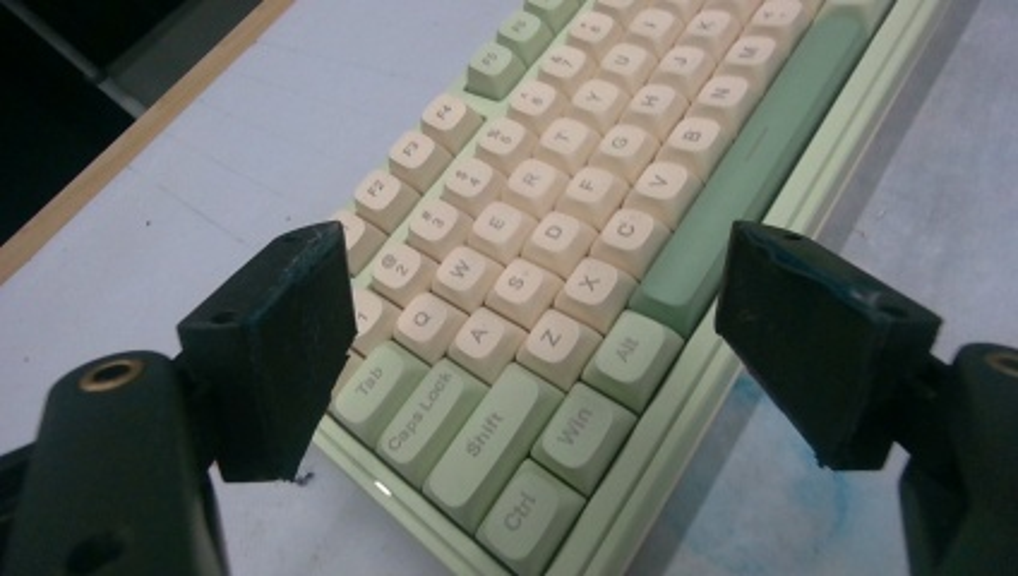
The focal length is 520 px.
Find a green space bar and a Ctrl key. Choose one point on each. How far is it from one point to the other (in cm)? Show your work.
Green space bar: at (673, 296), depth ≈ 13.4 cm
Ctrl key: at (536, 510), depth ≈ 11.9 cm
Gap across the image ≈ 6.0 cm
Depth gap = 13.4 - 11.9 = 1.5 cm
Straight-line distance = sqrt(gap across the image^2 + depth gap^2) = sqrt(6.0^2 + 1.5^2) = 6.2 cm
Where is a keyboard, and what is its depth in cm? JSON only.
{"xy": [644, 121], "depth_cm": 16.6}
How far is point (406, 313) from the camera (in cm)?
15.6
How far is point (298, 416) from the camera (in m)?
0.083
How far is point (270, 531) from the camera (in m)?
0.171
